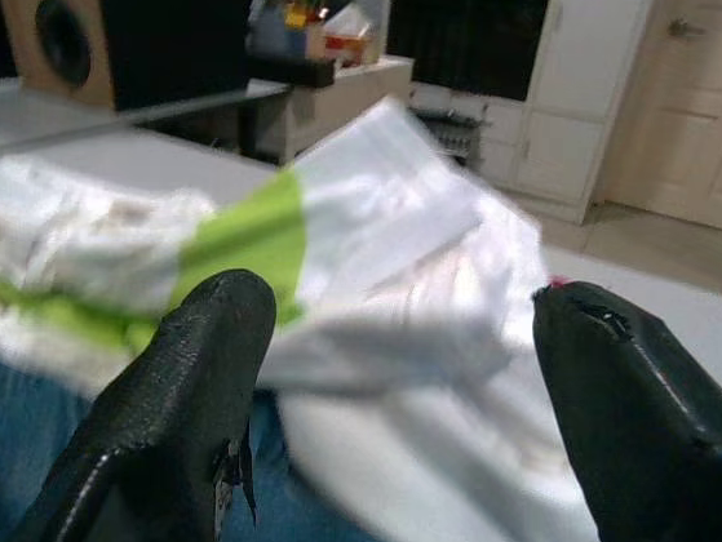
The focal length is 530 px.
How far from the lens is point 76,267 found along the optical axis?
27.1 cm

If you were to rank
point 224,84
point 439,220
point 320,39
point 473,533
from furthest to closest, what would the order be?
point 320,39 > point 224,84 > point 439,220 > point 473,533

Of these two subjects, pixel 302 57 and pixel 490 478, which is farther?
pixel 302 57

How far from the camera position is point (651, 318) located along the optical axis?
3.11 inches

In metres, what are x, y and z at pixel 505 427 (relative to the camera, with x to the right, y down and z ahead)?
(0.061, 0.066, 0.222)

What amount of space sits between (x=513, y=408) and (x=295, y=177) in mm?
147

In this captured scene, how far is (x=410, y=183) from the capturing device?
0.826 feet

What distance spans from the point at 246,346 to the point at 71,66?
0.87 metres

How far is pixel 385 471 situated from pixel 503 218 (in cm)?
14.5

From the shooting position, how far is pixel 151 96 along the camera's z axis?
80.1 cm

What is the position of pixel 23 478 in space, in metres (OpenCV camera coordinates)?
(-0.097, 0.059, 0.152)

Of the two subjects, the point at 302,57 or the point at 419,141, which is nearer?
the point at 419,141

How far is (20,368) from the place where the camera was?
181mm

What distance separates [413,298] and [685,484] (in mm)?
144

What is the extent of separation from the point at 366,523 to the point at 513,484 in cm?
5.5

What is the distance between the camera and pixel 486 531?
18.9 centimetres

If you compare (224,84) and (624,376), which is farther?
(224,84)

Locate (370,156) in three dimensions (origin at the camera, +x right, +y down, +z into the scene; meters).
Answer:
(0.004, -0.055, 0.256)

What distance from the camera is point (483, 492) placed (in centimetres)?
19.4

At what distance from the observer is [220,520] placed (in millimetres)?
74

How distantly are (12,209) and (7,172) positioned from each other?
0.607 feet

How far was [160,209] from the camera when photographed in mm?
291

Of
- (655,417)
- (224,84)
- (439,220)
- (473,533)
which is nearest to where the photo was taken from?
(655,417)
